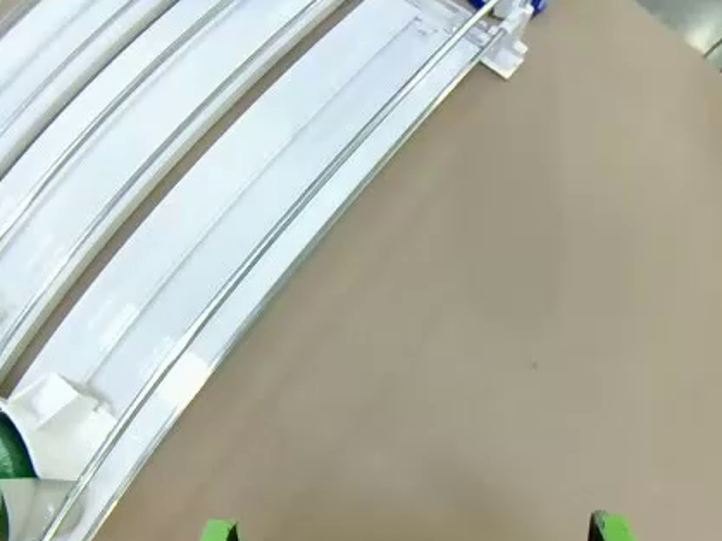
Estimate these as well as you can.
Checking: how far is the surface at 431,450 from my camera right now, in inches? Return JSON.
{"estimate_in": 9.8}

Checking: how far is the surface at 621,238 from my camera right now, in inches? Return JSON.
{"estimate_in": 11.1}

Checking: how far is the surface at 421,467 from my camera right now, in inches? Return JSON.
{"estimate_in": 9.7}

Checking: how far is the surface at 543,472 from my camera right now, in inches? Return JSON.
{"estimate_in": 9.8}

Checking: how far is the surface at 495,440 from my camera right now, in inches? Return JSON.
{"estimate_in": 9.9}

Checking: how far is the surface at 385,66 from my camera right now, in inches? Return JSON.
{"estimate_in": 11.5}

